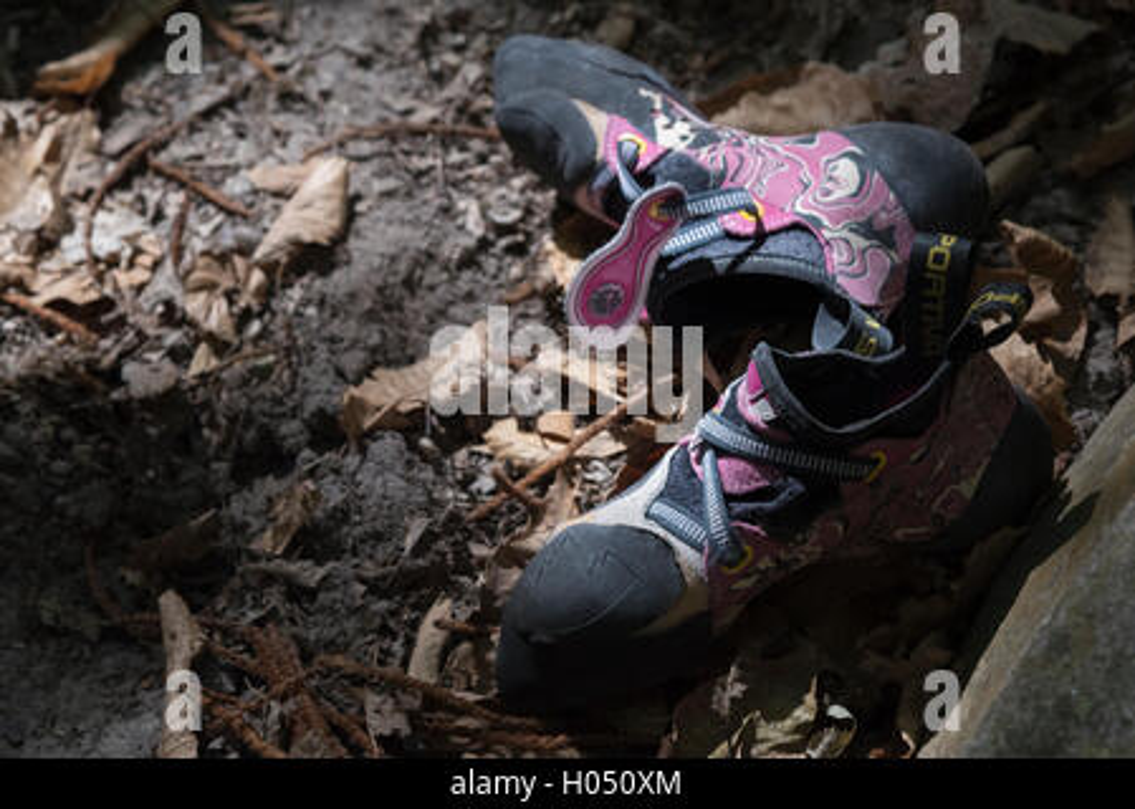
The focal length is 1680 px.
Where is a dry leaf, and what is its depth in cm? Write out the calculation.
Position in the image: (802, 102)
Edges: (714, 117), (870, 92)
Size in the image = sqrt((870 - 714)^2 + (117 - 92)^2) = 158 px
Real size: about 6.7 cm
Depth = focal length * real size / size in the image = 1680 * 6.7 / 158 = 71.2 cm
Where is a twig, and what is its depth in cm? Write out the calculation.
Position in the image: (423, 691)
Edges: (319, 656), (537, 729)
Size in the image = sqrt((537 - 319)^2 + (729 - 656)^2) = 230 px
Real size: about 8.4 cm
Depth = focal length * real size / size in the image = 1680 * 8.4 / 230 = 61.4 cm
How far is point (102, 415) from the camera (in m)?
0.676
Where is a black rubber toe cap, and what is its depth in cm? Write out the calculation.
Position in the image: (592, 620)
Edges: (499, 688), (673, 562)
Size in the image = sqrt((673 - 499)^2 + (688 - 562)^2) = 215 px
Real size: about 7.7 cm
Depth = focal length * real size / size in the image = 1680 * 7.7 / 215 = 60.2 cm
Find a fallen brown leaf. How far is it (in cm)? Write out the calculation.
Position in the image: (413, 385)
Edges: (345, 423), (484, 350)
Size in the image = sqrt((484 - 345)^2 + (423 - 350)^2) = 157 px
Real size: about 6.3 cm
Depth = focal length * real size / size in the image = 1680 * 6.3 / 157 = 67.4 cm
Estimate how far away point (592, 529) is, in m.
0.608
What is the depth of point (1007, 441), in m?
0.602
